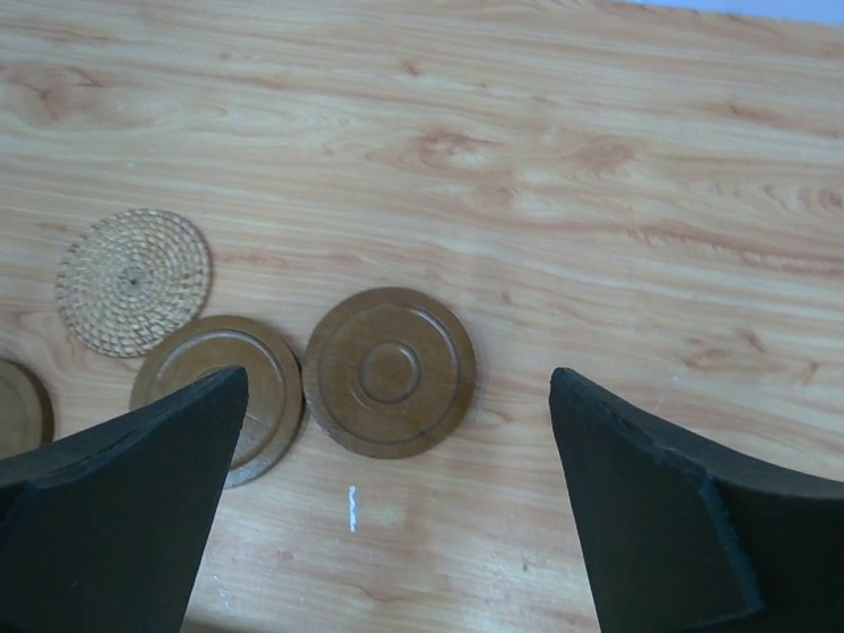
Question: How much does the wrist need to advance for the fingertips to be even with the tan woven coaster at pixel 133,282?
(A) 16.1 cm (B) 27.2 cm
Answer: (A) 16.1 cm

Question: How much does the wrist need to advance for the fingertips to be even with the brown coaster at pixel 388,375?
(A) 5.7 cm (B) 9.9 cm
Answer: (B) 9.9 cm

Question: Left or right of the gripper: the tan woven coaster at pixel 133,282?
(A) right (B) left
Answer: (B) left

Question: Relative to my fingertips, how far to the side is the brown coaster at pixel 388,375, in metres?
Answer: Left: 0.012 m.

